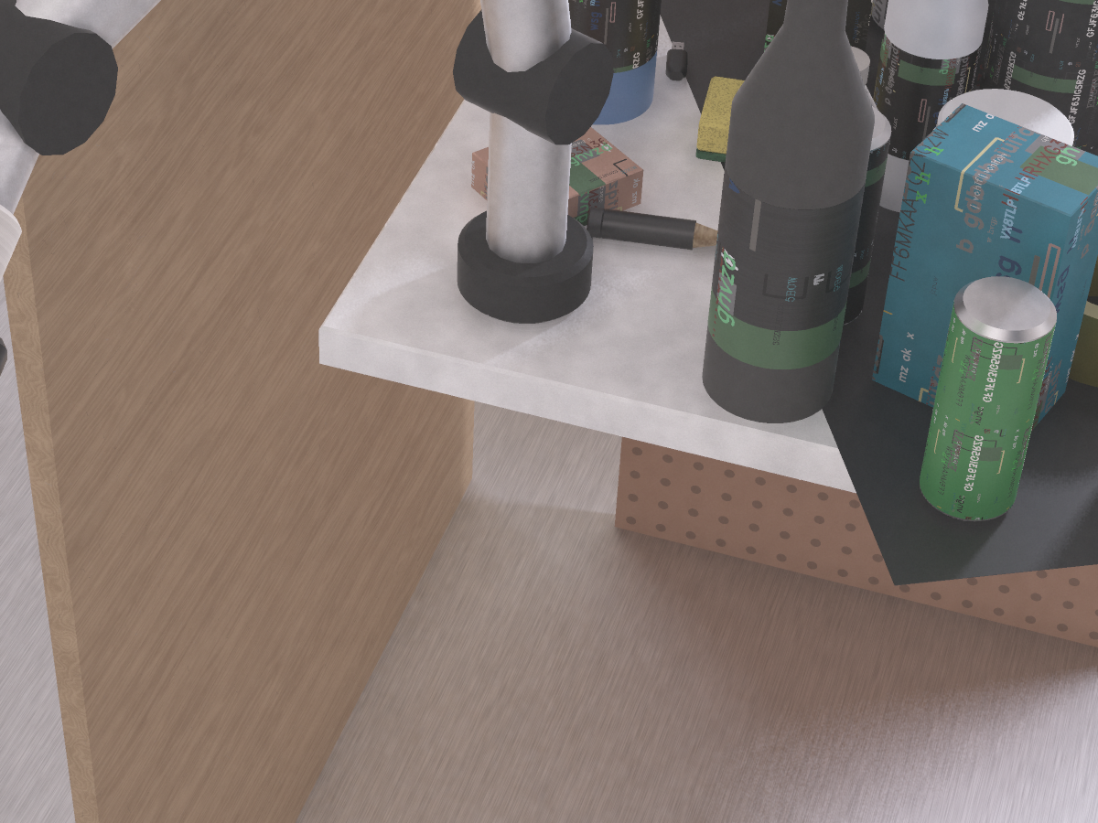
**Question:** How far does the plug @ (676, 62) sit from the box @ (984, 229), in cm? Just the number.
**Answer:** 39

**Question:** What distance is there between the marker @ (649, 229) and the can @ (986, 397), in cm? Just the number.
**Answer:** 30

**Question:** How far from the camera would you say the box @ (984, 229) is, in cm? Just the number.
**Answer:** 130

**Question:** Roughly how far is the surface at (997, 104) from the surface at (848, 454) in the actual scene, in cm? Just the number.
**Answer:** 25

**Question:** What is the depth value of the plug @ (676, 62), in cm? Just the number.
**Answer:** 164

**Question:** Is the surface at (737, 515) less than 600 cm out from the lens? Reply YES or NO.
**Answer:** YES

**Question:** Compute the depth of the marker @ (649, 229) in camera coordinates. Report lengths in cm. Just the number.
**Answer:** 149

